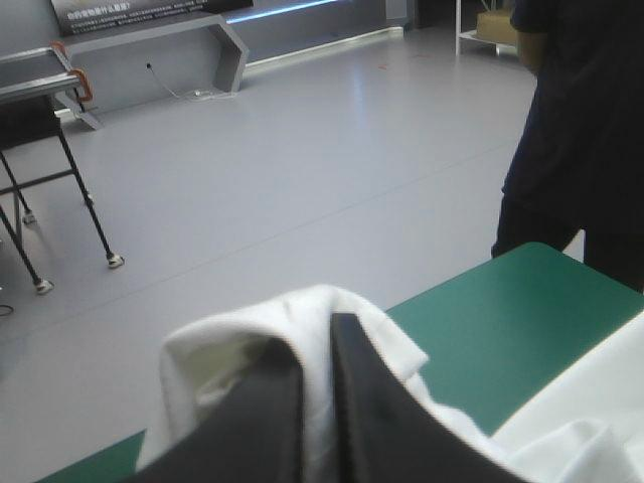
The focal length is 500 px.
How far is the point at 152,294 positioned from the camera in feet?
7.69

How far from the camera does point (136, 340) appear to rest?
208.4 centimetres

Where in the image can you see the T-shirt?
[240,351]

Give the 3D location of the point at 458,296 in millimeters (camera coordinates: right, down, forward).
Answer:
(259, 147, 921)

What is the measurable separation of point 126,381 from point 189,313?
0.39 meters

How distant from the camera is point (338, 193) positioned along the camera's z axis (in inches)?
116.83

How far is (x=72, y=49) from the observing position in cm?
438.9

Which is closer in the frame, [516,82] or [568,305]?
[568,305]

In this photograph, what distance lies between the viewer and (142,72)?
4957 mm

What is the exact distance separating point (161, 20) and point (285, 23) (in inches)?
54.41

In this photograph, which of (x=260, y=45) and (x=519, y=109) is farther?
(x=260, y=45)

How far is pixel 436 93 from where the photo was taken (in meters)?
4.30

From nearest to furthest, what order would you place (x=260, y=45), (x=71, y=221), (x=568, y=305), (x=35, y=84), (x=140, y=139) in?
(x=568, y=305) → (x=35, y=84) → (x=71, y=221) → (x=140, y=139) → (x=260, y=45)

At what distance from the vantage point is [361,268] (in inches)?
90.92

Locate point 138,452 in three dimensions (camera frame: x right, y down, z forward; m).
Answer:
(-0.263, 0.346, 0.738)

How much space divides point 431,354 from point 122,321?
5.760 feet

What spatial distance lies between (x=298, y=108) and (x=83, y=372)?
300.4 cm

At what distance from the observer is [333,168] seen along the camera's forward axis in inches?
129.06
